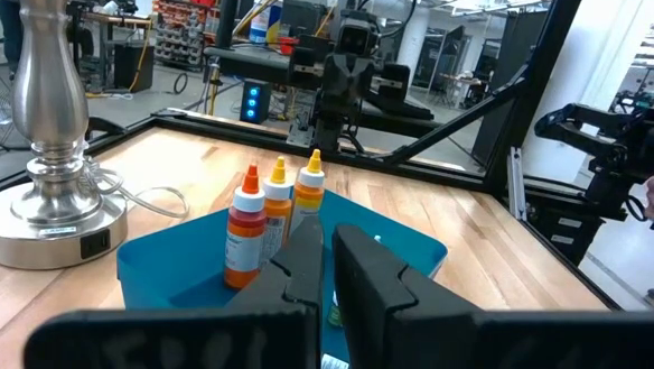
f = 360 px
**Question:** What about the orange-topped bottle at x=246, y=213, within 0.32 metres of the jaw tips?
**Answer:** yes

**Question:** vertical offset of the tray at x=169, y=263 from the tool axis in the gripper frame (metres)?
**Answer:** down by 0.132 metres

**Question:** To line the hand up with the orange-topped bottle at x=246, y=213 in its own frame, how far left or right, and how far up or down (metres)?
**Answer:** left by 0.059 metres and down by 0.095 metres

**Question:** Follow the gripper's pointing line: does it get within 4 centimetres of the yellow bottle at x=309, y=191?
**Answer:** no

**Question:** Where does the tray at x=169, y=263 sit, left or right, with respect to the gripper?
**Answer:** left

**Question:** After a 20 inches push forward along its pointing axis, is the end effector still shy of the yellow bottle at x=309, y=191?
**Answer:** no

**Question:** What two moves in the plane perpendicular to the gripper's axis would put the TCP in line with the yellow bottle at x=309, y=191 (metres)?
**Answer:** right by 0.001 metres and down by 0.099 metres

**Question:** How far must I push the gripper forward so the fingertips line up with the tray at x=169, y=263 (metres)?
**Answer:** 0.179 metres

